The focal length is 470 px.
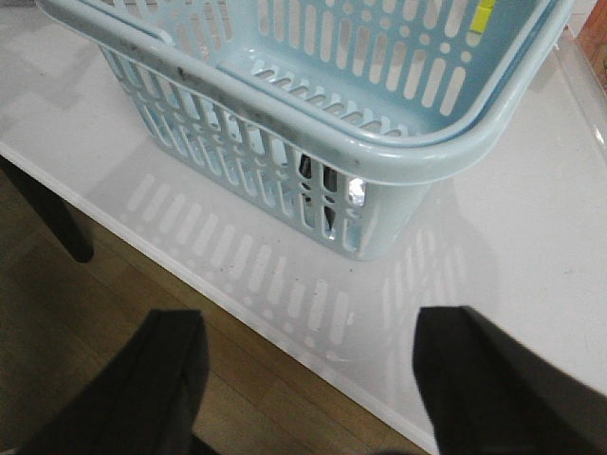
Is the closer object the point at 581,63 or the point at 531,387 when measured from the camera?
the point at 531,387

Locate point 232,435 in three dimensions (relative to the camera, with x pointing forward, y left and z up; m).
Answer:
(1.026, 0.147, -0.478)

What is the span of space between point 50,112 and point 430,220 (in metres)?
0.393

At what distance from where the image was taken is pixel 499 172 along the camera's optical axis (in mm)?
438

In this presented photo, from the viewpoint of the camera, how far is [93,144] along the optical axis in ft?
1.513

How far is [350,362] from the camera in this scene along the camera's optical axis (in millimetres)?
352

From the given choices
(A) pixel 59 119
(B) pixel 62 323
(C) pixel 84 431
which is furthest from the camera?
(B) pixel 62 323

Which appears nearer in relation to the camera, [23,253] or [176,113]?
[176,113]

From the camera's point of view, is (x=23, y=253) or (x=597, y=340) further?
(x=23, y=253)

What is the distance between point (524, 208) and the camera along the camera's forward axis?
418mm

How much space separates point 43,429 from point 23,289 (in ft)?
4.382

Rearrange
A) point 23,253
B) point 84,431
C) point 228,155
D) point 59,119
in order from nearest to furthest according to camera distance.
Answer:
point 84,431 → point 228,155 → point 59,119 → point 23,253

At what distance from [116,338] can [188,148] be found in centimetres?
90.0

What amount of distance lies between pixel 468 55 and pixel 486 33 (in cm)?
3.2

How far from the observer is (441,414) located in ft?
0.310

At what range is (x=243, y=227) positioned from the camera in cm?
41.1

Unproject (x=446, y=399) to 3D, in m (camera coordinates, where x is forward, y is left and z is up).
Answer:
(0.092, -0.028, -0.036)

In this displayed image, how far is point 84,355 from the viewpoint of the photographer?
1.128 m

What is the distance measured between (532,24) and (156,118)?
0.286 metres

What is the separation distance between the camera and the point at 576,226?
40.9 centimetres

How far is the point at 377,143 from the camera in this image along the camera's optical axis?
220 mm

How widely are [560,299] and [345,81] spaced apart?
27.8cm

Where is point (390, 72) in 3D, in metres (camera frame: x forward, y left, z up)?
(0.452, -0.087, 0.139)
